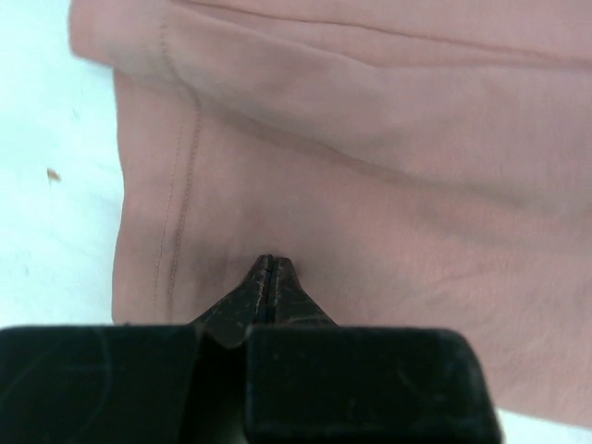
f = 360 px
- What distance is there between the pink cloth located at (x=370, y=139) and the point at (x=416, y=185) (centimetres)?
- 2.4 cm
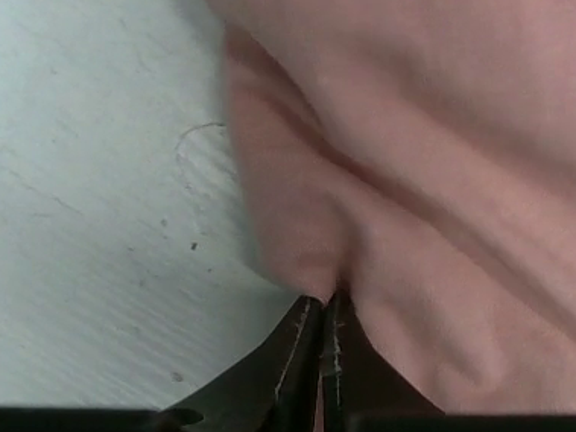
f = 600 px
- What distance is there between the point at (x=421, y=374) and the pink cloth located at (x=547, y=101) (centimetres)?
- 7.2 cm
